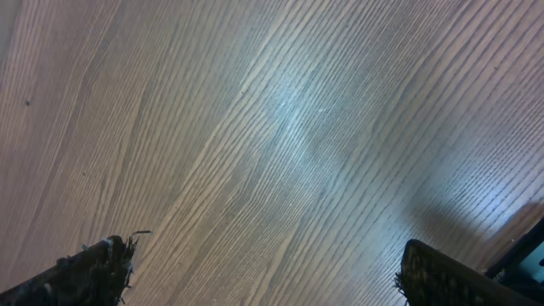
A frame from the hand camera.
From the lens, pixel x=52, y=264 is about 491 mm away.
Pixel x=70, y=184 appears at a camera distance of 453 mm.
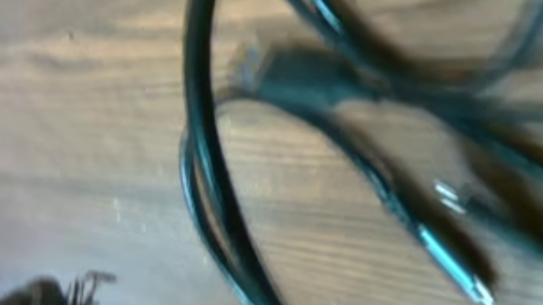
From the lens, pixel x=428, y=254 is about 168 mm away.
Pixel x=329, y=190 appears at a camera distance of 185 mm.
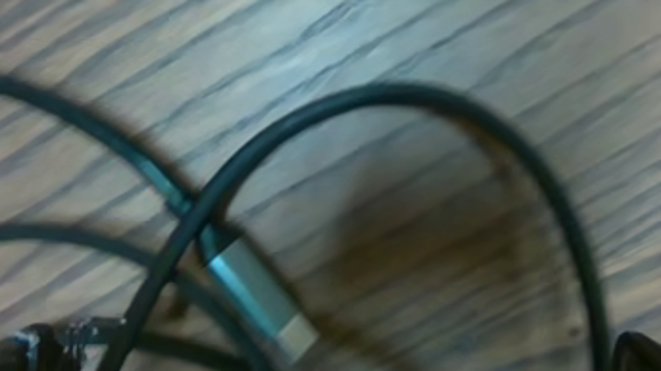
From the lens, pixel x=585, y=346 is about 132 mm away.
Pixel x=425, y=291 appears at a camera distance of 135 mm.
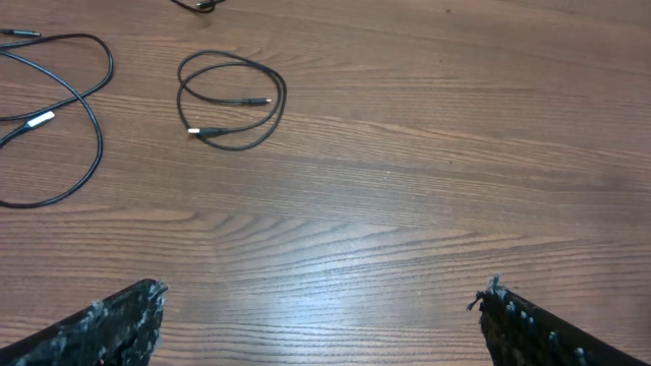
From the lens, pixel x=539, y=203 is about 480 mm away.
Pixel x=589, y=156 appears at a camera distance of 542 mm.
